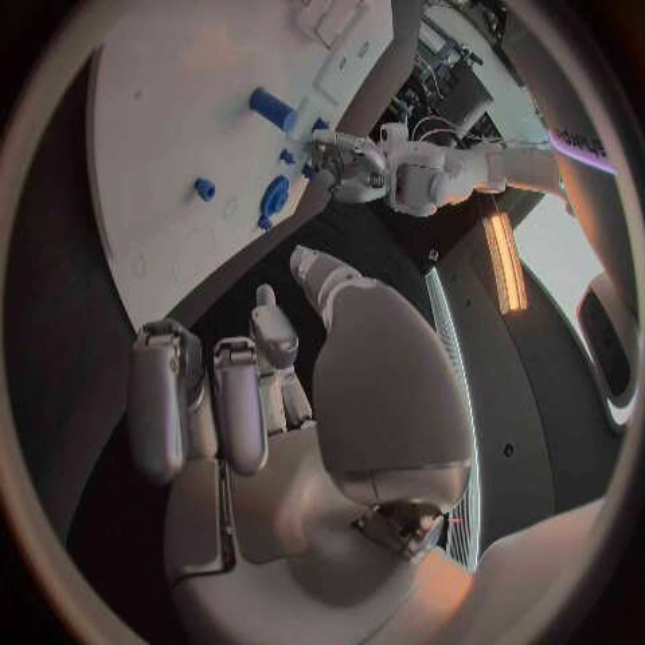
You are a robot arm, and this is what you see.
Now determine: the spot at (184,179) or the spot at (218,261), which is farther from the camera?
Options: the spot at (218,261) | the spot at (184,179)
Answer:
the spot at (218,261)
Tell me if the spot at (453,280) is beyond 3 m from the camera.
Options: No | Yes
Answer:
No
How much farther off is the spot at (425,246) than the spot at (207,290)?
Options: 1.15 m | 6.73 m | 3.74 m | 2.08 m
Answer:
2.08 m
